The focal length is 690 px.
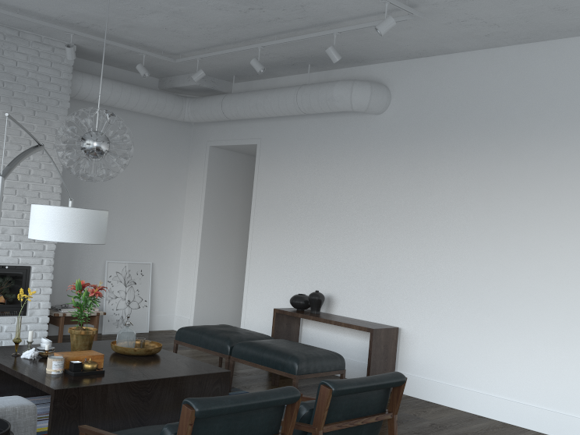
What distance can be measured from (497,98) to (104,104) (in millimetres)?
4457

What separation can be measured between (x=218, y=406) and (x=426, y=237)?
3855mm

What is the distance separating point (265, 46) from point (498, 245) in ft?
9.23

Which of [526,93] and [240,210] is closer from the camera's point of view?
[526,93]

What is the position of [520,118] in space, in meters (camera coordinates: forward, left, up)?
(5.82, -1.97, 0.85)

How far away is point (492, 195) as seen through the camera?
235 inches

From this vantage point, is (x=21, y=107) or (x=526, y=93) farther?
(x=21, y=107)

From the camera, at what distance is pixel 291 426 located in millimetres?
3353

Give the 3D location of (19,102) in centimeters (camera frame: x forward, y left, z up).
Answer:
(713, 272, 116)

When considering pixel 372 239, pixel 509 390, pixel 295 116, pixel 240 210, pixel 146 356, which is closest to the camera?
pixel 146 356

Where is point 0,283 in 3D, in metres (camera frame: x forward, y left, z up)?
(7.11, 2.90, -0.66)

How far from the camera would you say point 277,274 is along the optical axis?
25.8ft

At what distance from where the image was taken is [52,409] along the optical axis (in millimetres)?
4094

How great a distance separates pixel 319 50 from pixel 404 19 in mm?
1583

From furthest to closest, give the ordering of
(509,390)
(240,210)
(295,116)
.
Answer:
(240,210)
(295,116)
(509,390)

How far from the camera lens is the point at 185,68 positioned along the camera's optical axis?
26.7ft

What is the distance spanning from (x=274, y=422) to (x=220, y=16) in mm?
3840

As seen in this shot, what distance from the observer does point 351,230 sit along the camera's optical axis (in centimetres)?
712

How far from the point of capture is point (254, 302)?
26.7 ft

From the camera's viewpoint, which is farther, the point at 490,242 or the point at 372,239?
the point at 372,239

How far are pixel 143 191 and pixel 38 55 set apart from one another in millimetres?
2193

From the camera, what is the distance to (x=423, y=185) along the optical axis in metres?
6.50

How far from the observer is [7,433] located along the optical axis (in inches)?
113
